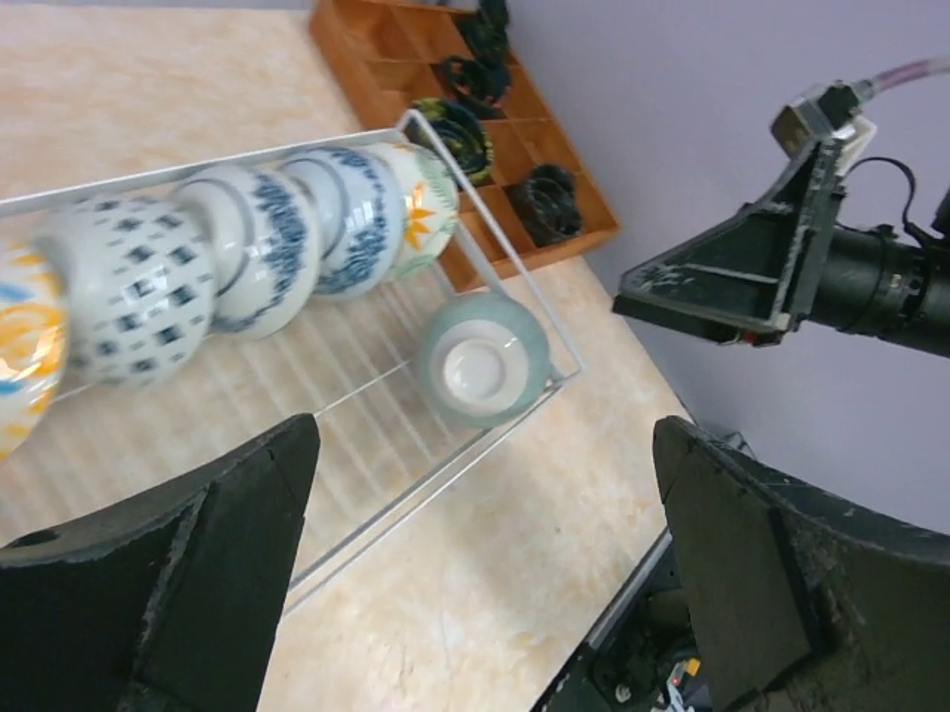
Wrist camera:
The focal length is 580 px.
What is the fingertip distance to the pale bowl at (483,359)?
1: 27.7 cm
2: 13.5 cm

1

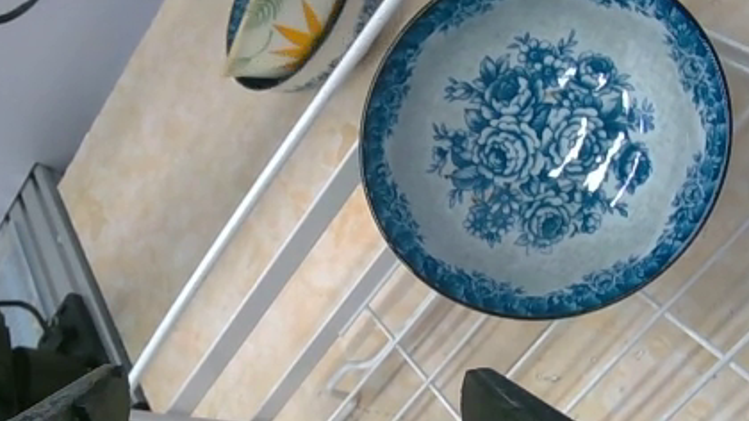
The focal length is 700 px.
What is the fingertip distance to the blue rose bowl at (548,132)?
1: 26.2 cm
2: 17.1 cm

2

